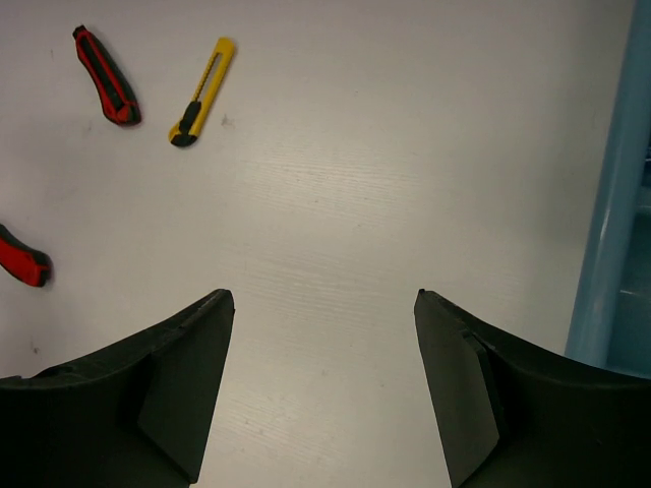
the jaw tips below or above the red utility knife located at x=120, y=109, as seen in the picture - below
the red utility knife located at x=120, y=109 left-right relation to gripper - left
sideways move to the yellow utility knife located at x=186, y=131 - 0.147 meters to the left
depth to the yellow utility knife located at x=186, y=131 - 0.429 meters
